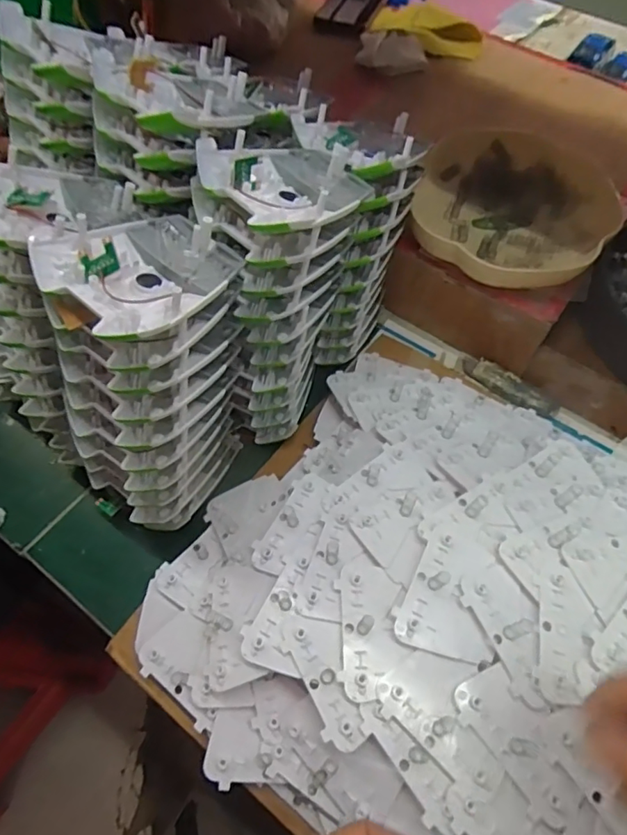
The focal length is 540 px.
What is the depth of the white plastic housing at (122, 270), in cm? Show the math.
Opposite edges: (40, 290), (242, 262)
Physical span ≈ 12.7 cm
Span in pixels = √((242 - 40)² + (290 - 262)²) = 204 px
Distance = focal length · physical span / span in pixels = 540 · 12.7 / 204 = 33.6 cm
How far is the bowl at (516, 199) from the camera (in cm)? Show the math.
Opposite edges: (411, 209), (622, 209)
Physical span ≈ 21.5 cm
Span in pixels = 622 - 411 = 211 px
Distance = focal length · physical span / span in pixels = 540 · 21.5 / 211 = 55.0 cm
